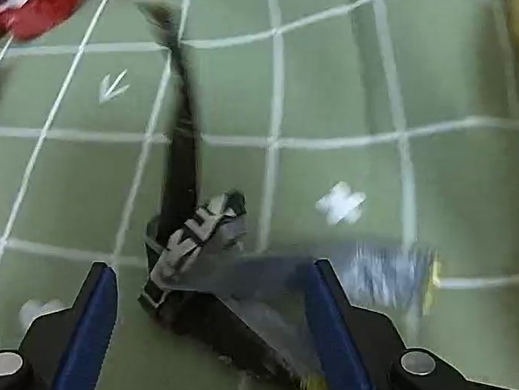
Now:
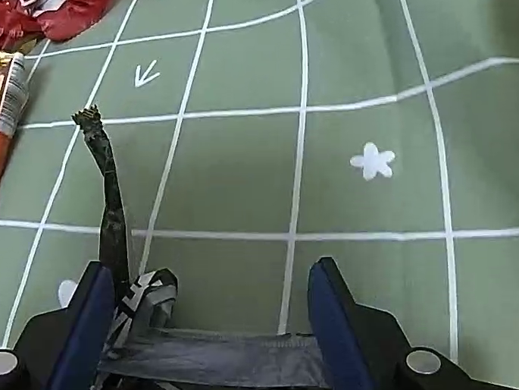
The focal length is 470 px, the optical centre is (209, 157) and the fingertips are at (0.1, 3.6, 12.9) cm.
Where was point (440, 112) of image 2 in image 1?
[413, 163]
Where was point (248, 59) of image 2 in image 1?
[219, 81]
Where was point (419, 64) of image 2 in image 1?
[394, 110]
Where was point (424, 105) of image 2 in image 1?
[396, 153]
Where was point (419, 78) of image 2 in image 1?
[393, 123]
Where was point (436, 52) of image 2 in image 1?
[414, 102]
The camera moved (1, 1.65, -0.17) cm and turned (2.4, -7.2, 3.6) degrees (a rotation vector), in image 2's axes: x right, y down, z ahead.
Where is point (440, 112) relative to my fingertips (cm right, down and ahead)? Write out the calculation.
Match in image 1: (413, 163)
Lens distortion: too large to triangulate
Depth by eye: about 13.6 cm
Right of the camera: about 7.3 cm
Down from the camera: about -1.4 cm
From the fingertips = (right, down, depth) - fingertips = (7.3, -1.4, 13.6) - (0.1, 3.6, 12.9) = (7.2, -5.0, 0.7) cm
Would closing now pinch that exact spot? no
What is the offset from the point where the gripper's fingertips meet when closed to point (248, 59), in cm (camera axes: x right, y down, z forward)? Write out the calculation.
Match in image 1: (219, 81)
Lens distortion: small
Without the rotation = (219, 81) rotated by (-2.4, 7.2, -3.6) degrees = (274, 98)
Shift in y = 98 - 59 = 39 px
Pixels from centre = 98 - 157 = -59 px
Depth = (focal length * move down - pixels from centre * move ahead) / shift = (470 * 1.65 - (-59) * (-0.17)) / 39 = (775.5 - 10.03) / 39 = 765.47 / 39 = 19.6 cm
Right of the camera = (x - centre x) * depth / focal length = (248 - 209) * 19.6 / 470 = 1.6 cm
Down from the camera = (y - centre y) * depth / focal length = (59 - 157) * 19.6 / 470 = -4.1 cm
From the fingertips = (right, down, depth) - fingertips = (1.6, -4.1, 19.6) - (0.1, 3.6, 12.9) = (1.5, -7.7, 6.7) cm
Would closing now pinch that exact spot? no
